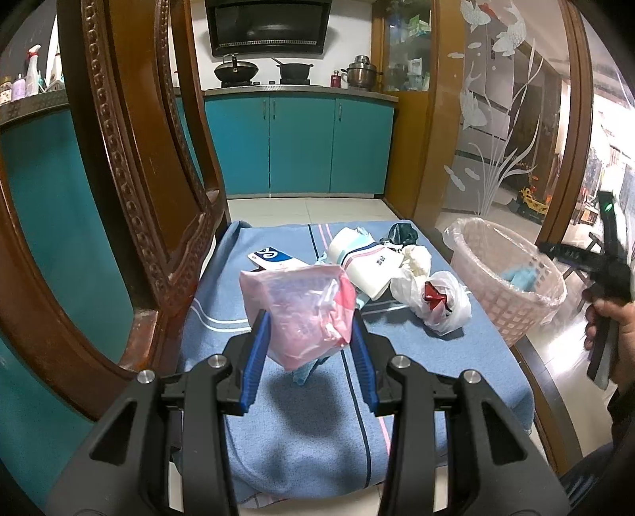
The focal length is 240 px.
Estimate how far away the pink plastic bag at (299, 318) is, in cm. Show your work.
Physical size ≈ 4.8 cm
Opposite edges: (295, 270), (304, 364)
Apparent size = √((304 - 295)² + (364 - 270)²) = 94 px
Distance = focal length × physical size / apparent size = 240 × 4.8 / 94 = 12.3 cm
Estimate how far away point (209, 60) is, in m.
1.38
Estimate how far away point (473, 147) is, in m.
0.79
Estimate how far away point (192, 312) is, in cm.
24.8
